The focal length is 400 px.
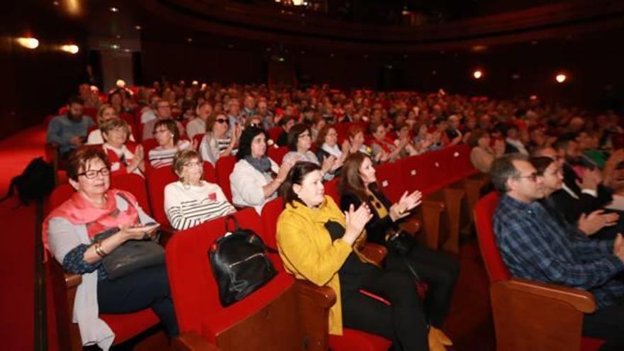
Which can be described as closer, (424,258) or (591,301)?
(591,301)

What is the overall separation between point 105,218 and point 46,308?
919mm

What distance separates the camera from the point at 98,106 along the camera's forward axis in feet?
21.7

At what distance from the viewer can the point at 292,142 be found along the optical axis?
3525 millimetres

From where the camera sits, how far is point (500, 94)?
57.2 feet

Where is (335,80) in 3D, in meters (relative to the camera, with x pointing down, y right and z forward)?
(-4.70, 1.17, 19.73)

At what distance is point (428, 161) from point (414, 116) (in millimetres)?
4017

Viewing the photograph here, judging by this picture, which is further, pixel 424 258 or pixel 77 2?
pixel 77 2

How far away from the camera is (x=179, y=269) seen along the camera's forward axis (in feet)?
5.15

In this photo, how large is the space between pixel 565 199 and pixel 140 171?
11.2 ft

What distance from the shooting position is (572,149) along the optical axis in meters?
3.83

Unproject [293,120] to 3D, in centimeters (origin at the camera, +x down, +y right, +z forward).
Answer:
(-75, -25, 538)

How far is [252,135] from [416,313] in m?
1.75

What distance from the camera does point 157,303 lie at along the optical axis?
6.40 ft

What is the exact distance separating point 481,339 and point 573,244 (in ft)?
2.53

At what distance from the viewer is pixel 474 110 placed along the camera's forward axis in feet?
33.1

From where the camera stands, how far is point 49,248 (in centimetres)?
180

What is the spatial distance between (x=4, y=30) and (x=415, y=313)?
8324 millimetres

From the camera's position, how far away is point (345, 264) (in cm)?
202

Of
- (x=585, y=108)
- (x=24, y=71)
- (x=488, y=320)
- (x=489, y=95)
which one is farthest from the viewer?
(x=489, y=95)

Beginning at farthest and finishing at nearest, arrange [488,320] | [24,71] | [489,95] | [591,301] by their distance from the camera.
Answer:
[489,95], [24,71], [488,320], [591,301]

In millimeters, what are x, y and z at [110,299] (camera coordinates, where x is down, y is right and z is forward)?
(570, -927, 1834)

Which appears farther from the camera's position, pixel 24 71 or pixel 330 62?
pixel 330 62
